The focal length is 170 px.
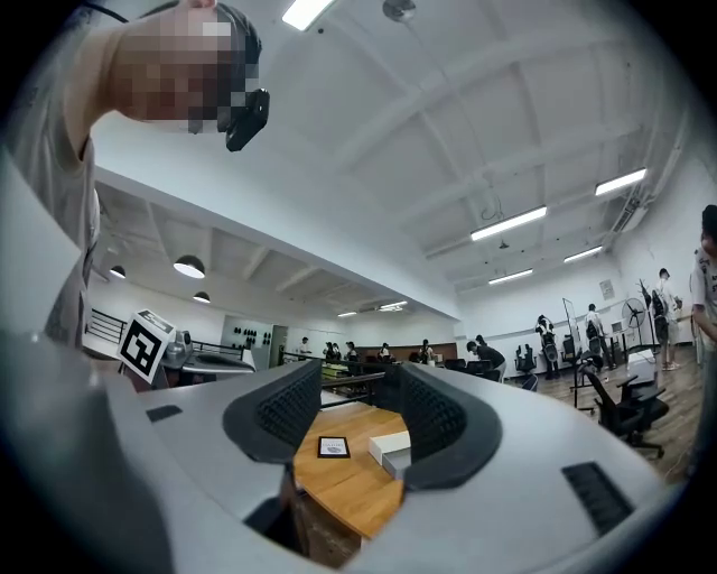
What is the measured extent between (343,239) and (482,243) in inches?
130.30

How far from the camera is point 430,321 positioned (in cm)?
566.7

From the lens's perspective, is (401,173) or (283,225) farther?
(401,173)

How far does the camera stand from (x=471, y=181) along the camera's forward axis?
2180 mm

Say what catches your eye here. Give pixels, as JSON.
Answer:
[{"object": "drawer", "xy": [399, 463]}]

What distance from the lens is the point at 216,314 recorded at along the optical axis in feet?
15.69

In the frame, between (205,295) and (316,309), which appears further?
(316,309)

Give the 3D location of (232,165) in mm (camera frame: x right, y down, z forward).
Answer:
(-1170, -1086, 1161)

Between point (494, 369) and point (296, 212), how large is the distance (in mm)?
2907

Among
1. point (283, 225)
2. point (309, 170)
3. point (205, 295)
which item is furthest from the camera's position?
point (205, 295)

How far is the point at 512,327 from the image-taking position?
3.75m

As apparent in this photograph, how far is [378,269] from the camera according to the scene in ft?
7.62

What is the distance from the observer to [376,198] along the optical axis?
109.68 inches

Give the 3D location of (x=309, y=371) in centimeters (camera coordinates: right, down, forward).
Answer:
(-2.7, 4.9, 8.5)

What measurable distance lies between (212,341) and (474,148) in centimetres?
806.8

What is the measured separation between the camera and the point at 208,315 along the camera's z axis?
15.083 feet

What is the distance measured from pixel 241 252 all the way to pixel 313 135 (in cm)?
364.1

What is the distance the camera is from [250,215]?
48.21 inches
